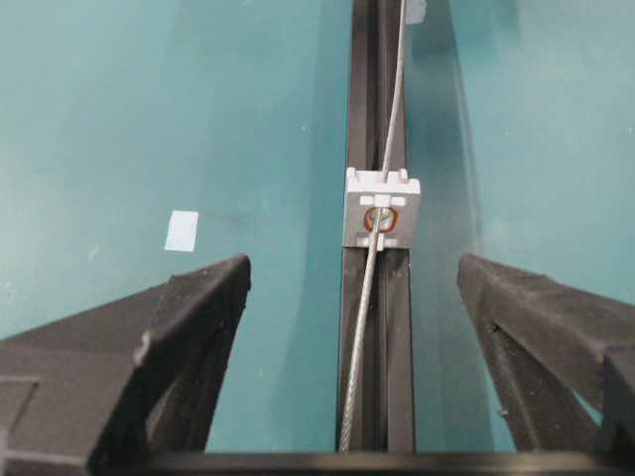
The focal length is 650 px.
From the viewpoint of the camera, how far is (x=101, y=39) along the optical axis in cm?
30.0

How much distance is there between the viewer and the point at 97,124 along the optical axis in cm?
27.0

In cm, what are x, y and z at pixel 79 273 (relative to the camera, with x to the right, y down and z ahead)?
(-8.4, 0.9, 23.1)

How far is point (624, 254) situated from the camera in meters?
0.232

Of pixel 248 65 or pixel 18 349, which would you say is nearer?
pixel 18 349

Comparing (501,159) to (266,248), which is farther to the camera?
(501,159)

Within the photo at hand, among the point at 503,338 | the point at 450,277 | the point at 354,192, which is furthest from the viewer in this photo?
the point at 450,277

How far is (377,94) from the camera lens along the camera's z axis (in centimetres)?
23.0

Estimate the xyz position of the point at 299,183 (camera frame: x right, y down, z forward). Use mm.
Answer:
(-6, -25, 252)

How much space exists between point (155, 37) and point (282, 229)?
126mm

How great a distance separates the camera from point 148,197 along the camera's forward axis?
24.9 cm

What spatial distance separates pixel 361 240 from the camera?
0.187m

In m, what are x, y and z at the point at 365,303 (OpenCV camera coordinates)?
(0.014, 0.016, 0.178)

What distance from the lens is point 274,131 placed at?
0.876 feet

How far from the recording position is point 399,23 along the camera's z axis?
0.817ft

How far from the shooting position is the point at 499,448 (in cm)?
19.6

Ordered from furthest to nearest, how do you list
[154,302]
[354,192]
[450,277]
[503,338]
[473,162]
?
[473,162] → [450,277] → [354,192] → [503,338] → [154,302]

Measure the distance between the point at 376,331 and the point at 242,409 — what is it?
0.054 meters

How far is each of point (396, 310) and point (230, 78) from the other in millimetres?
152

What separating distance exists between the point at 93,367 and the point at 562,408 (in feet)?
0.265

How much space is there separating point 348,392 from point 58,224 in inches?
5.45

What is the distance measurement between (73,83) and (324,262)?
0.144 metres

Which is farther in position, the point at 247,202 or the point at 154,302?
the point at 247,202
